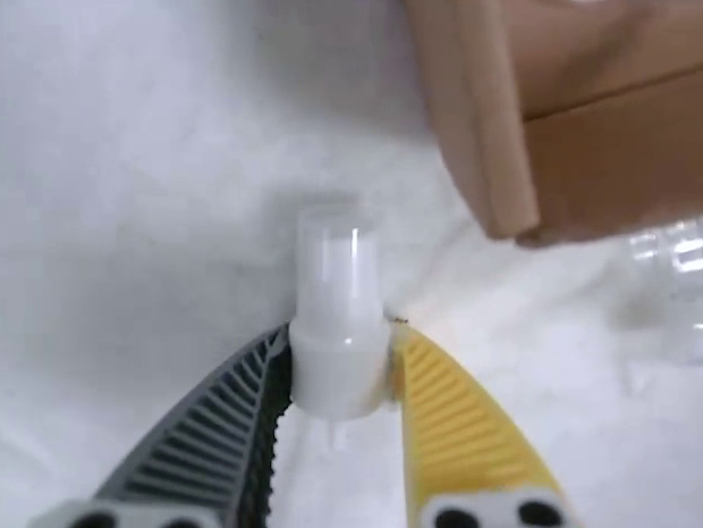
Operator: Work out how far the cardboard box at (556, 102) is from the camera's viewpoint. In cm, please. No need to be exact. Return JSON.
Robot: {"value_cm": 10}
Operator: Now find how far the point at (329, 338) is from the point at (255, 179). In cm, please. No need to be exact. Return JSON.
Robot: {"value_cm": 4}
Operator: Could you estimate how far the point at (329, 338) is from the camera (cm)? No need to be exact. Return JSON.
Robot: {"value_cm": 11}
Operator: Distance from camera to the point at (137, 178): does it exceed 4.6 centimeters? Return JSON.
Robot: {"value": true}
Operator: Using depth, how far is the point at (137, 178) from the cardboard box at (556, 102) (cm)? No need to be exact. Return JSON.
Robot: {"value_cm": 9}
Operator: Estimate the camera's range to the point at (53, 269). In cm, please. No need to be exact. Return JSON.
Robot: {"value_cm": 12}
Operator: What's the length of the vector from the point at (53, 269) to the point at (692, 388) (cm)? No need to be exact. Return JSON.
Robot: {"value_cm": 16}
